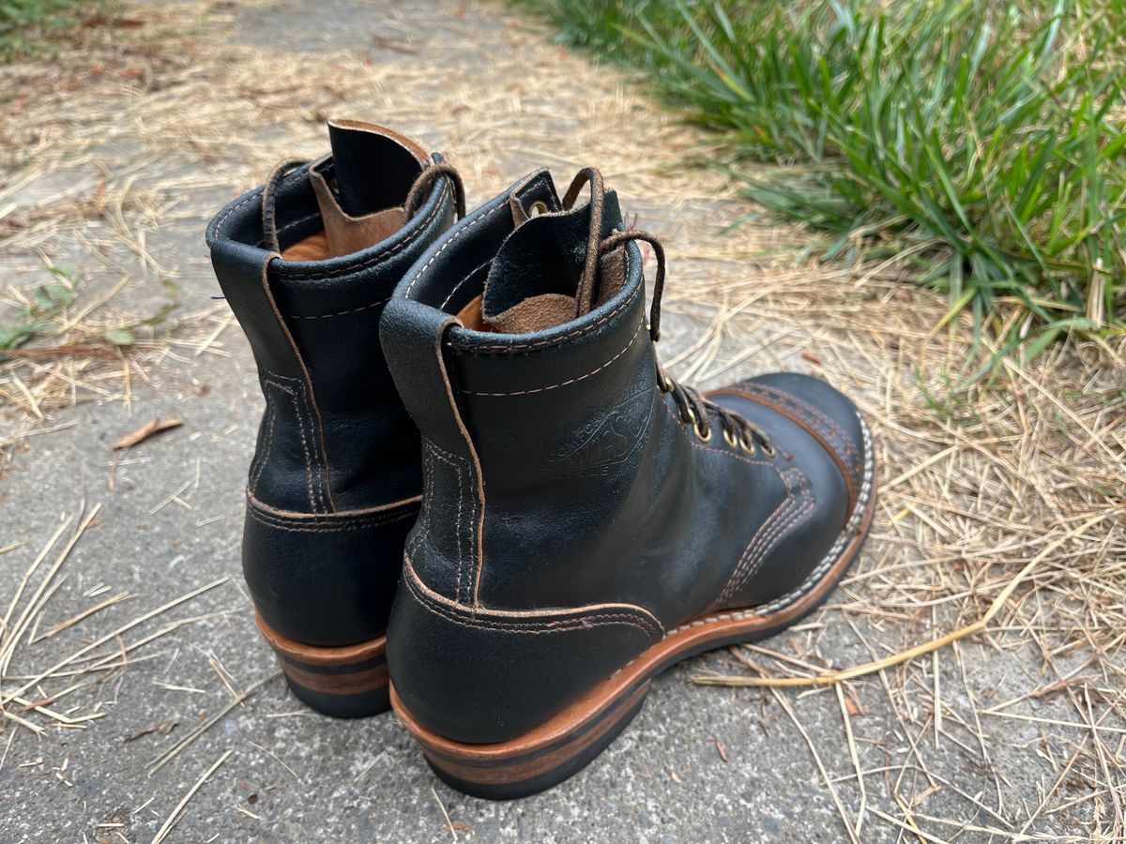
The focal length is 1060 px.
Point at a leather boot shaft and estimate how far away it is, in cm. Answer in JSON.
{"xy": [328, 379], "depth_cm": 40.7}
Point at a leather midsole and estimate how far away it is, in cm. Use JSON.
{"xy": [634, 670], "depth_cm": 45.6}
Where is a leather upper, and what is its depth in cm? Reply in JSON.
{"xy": [579, 478], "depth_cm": 38.2}
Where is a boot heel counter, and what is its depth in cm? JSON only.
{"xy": [502, 659], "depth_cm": 39.9}
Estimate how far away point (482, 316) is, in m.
0.388
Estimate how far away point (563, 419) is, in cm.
36.5
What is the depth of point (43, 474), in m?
0.643
